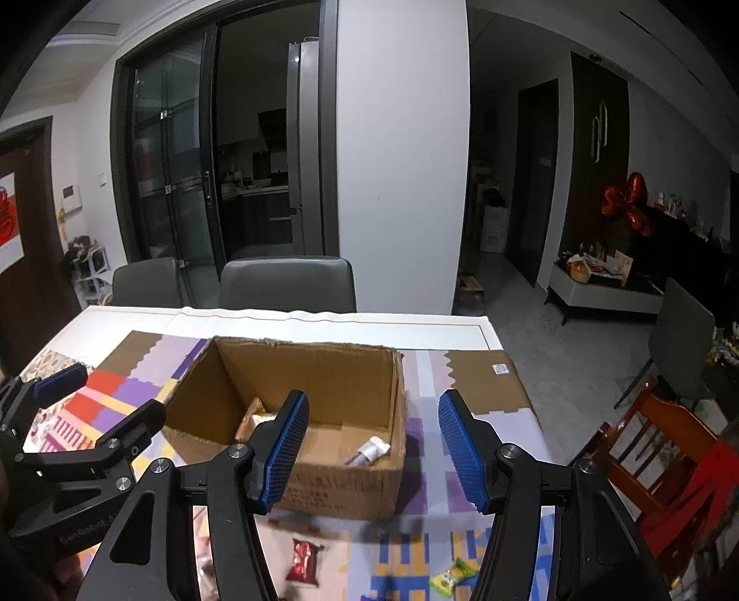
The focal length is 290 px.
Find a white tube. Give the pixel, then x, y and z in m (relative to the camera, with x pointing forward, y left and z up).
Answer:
(370, 451), at (0.323, 0.004, -0.162)

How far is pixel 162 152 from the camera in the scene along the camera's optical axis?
44.78 inches

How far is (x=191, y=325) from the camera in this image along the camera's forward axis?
61.1cm

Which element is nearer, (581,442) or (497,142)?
(581,442)

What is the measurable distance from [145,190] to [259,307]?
5.073 feet

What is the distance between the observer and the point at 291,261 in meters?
0.678

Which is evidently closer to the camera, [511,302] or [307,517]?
[307,517]

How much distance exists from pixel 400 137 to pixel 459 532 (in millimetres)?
1300

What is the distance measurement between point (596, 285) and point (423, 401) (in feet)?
6.755

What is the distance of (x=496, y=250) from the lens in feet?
10.529

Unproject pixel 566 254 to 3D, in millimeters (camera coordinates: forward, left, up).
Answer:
(1858, -1534, 514)

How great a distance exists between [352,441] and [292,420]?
0.283 meters

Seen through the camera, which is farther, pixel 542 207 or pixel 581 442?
pixel 542 207

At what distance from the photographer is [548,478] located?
0.065 metres

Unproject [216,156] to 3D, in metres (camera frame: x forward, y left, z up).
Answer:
(1.224, 0.872, 0.902)

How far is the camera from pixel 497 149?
290.6cm

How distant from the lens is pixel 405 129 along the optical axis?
1.027 m

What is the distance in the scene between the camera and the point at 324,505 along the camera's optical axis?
23.4cm
